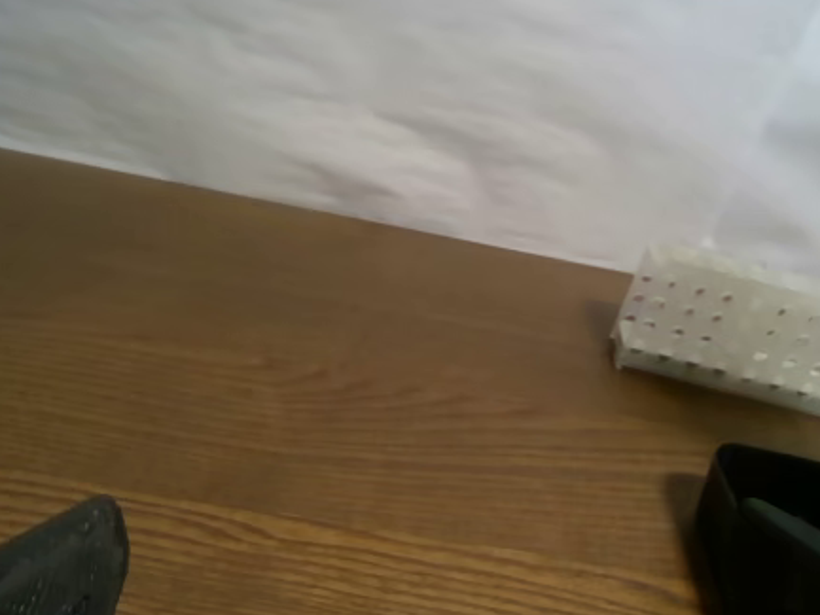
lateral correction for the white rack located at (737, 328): right
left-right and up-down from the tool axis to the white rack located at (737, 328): 21.8cm right, 14.6cm down
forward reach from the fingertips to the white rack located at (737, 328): 35.2cm
